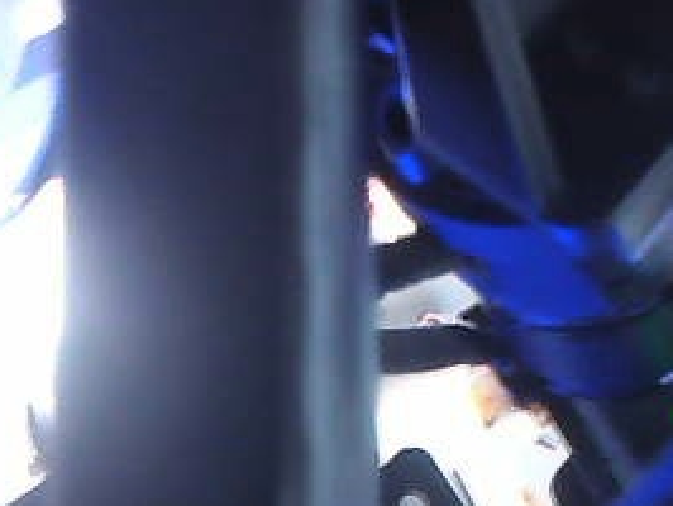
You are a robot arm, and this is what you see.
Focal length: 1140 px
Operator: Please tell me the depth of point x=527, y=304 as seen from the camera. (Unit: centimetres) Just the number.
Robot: 22
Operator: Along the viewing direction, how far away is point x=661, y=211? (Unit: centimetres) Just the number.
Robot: 15
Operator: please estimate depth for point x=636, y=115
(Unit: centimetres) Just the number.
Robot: 15
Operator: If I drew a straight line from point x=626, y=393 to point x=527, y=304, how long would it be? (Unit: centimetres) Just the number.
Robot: 4
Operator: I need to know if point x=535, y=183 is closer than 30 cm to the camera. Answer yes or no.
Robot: Yes
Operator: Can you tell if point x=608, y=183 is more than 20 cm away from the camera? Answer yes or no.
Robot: No
